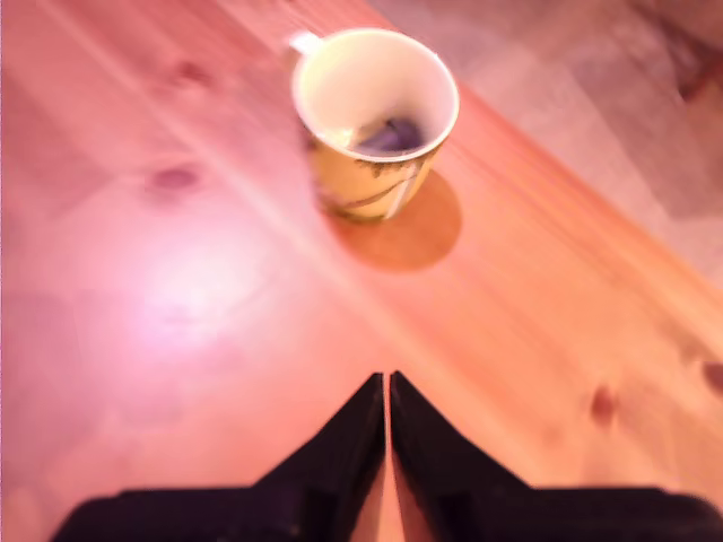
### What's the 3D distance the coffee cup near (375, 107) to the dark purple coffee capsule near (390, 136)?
25 mm

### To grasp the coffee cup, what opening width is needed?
81 mm

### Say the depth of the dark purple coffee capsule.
333 mm

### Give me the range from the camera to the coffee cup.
313 mm

